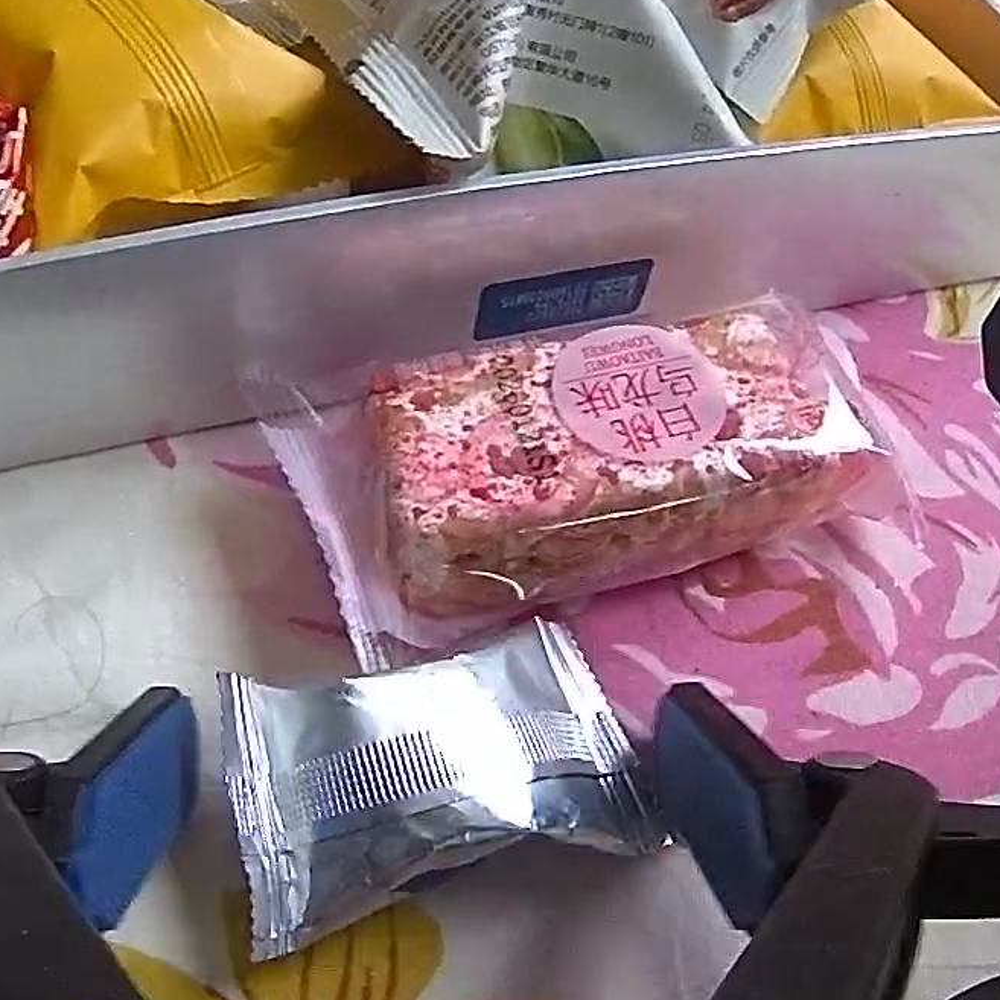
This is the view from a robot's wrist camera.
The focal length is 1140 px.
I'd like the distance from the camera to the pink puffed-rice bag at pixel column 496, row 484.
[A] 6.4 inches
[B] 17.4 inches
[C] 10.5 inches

[A] 6.4 inches

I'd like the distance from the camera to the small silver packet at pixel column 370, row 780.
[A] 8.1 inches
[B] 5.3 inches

[B] 5.3 inches

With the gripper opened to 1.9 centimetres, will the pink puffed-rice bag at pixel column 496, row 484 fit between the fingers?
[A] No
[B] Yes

[A] No

